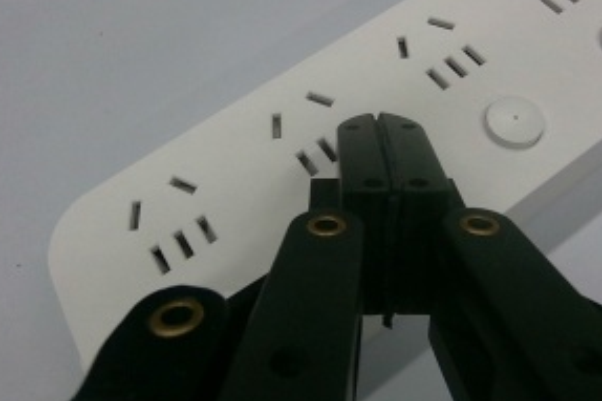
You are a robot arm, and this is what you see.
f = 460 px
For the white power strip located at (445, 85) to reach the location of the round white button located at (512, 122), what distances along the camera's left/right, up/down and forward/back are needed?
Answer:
Right by 15 mm / down by 11 mm / back by 9 mm
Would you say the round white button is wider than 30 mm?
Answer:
No
